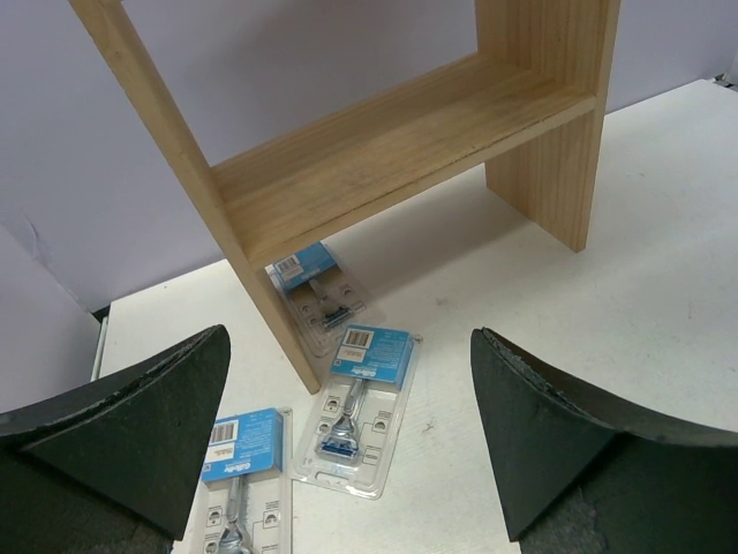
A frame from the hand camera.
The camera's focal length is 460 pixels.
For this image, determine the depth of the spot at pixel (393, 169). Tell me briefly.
Approximately 17.0 inches.
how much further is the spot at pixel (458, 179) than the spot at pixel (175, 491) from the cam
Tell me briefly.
Looks like 25.6 inches.
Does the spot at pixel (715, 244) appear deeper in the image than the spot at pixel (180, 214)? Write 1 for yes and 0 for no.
0
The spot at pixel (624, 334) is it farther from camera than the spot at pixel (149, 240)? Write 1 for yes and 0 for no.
0
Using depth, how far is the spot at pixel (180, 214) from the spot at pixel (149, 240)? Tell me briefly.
Best guess: 2.7 inches.
